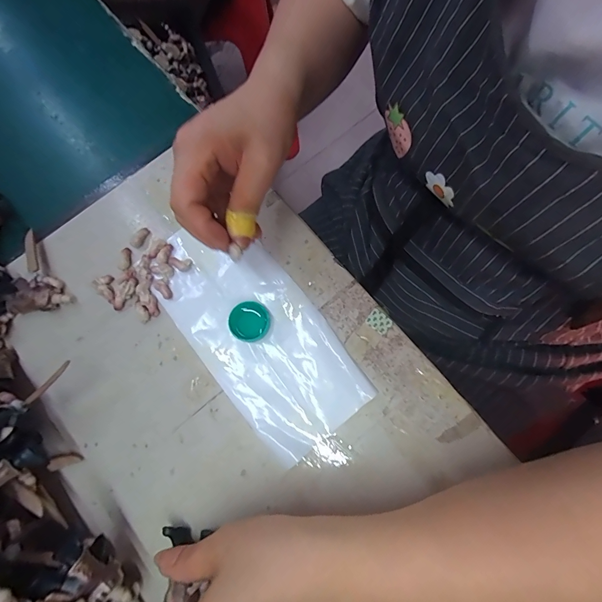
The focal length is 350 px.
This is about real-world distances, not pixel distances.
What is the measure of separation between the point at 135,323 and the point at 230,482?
0.150 m

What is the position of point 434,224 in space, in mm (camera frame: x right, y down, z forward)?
(129, -74, 339)

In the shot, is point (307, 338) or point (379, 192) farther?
point (379, 192)

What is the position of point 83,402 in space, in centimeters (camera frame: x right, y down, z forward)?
(-17.8, 8.3, 28.7)

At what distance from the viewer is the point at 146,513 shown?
0.857 feet

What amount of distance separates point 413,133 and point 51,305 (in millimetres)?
325

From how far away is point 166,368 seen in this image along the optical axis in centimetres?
28.9

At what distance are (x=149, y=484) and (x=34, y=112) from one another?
606 mm

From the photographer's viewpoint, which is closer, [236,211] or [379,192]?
[236,211]

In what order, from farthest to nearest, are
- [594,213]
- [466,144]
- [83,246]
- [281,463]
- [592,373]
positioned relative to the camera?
[592,373] → [83,246] → [281,463] → [466,144] → [594,213]

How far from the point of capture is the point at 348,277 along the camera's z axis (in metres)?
0.296

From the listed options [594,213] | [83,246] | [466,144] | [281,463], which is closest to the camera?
[594,213]

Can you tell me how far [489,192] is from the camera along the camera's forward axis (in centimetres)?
22.1

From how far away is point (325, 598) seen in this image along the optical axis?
181 millimetres

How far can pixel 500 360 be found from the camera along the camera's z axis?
38.9 cm

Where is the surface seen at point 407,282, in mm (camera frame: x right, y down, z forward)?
(123, -21, 405)

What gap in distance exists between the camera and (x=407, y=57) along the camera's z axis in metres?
0.253

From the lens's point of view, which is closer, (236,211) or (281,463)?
(236,211)

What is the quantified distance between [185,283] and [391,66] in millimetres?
237

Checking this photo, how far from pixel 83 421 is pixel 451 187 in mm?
342

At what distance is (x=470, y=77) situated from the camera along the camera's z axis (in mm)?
212

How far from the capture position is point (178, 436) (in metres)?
0.276
